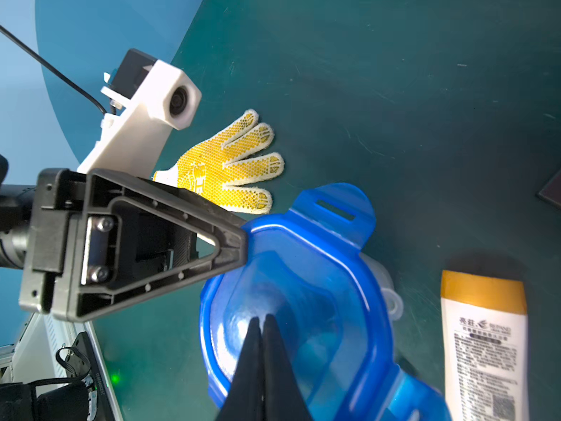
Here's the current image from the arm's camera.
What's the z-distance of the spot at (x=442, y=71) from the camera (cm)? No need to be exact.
Around 23 centimeters.
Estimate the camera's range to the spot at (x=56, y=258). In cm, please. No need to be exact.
Approximately 12 centimeters.
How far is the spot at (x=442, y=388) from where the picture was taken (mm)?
193 millimeters from the camera.
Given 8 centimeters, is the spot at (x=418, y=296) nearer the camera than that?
no
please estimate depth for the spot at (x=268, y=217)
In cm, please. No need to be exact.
11 centimeters.
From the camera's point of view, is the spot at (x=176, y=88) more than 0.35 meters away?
no
